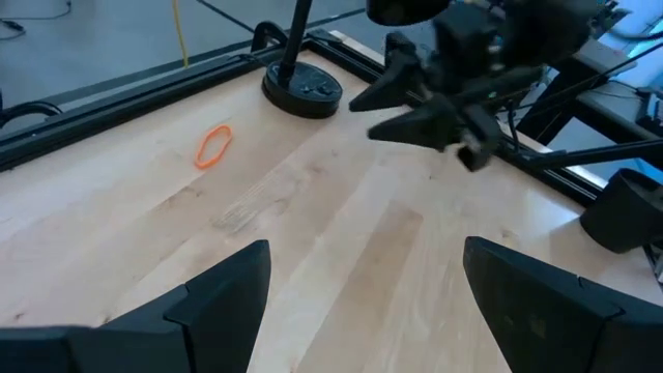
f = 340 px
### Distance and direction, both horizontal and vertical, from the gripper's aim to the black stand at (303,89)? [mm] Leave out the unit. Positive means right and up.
[-59, 25]

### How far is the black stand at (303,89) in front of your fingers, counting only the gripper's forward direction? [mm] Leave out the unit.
433

